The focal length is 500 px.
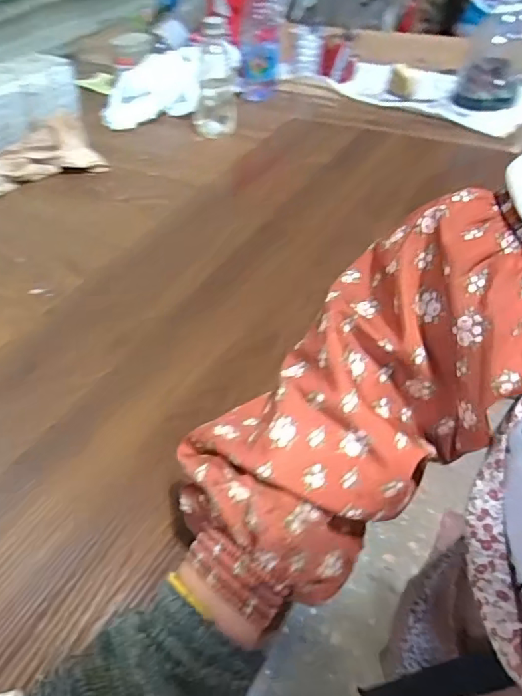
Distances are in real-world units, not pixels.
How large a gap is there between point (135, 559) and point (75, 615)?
0.167ft

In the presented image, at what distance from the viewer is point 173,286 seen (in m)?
0.561

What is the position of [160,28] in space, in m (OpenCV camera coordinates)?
(-0.224, -0.678, 1.076)

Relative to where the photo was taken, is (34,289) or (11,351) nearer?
(11,351)

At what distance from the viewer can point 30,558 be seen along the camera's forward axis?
1.059 ft

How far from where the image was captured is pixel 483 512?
265 millimetres

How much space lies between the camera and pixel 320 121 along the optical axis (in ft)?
2.950

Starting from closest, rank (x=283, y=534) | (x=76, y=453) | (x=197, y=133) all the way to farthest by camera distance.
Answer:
1. (x=283, y=534)
2. (x=76, y=453)
3. (x=197, y=133)

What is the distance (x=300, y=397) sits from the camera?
28.3 centimetres

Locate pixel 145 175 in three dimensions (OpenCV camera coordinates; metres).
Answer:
(-0.187, -0.268, 0.774)

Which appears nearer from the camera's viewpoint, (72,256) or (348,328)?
(348,328)

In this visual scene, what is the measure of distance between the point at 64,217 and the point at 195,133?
0.327 metres

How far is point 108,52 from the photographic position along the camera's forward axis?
120.7 centimetres

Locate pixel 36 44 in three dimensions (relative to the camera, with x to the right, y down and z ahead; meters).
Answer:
(-0.616, -0.818, 1.311)

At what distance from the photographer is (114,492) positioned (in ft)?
1.193

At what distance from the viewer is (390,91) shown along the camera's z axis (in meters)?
1.031

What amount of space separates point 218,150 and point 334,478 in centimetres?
70.3

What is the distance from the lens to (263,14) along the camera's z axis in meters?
0.949

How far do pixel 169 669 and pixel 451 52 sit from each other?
1297 millimetres

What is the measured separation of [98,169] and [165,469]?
577mm

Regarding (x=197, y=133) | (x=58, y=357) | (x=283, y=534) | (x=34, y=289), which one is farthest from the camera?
(x=197, y=133)

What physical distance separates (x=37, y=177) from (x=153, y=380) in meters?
0.498

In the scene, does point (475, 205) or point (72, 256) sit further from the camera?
point (72, 256)
